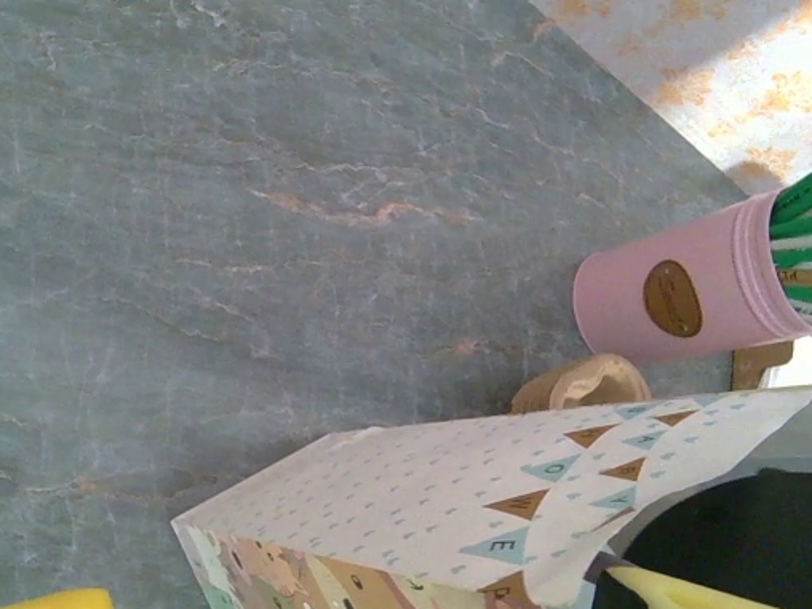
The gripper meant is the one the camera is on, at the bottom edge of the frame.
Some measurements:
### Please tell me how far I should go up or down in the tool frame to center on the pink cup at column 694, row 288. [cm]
6.7 down

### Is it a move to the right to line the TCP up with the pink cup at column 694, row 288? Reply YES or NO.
YES

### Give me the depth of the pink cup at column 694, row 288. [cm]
43.6

